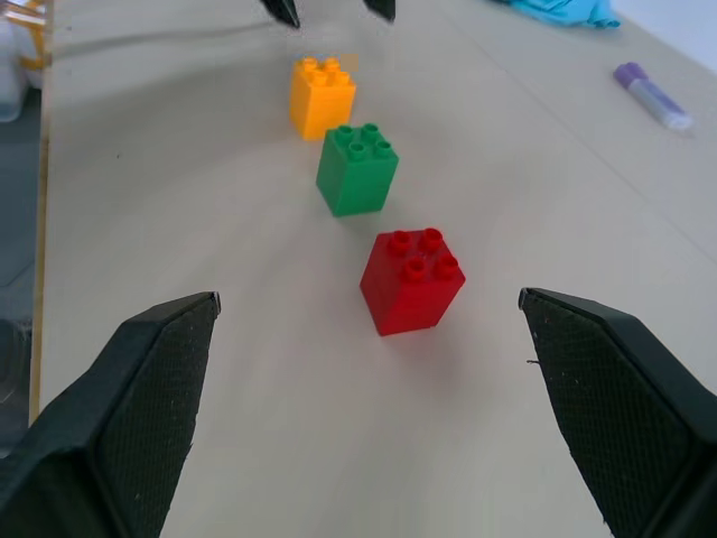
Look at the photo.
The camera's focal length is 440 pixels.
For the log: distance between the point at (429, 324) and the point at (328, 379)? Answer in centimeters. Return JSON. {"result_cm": 6}
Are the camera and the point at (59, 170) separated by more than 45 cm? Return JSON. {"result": false}
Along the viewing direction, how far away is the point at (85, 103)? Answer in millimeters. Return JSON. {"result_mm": 276}
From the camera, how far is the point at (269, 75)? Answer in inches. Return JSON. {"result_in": 13}
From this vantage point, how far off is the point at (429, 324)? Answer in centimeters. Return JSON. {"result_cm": 21}
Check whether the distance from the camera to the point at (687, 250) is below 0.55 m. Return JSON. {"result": true}
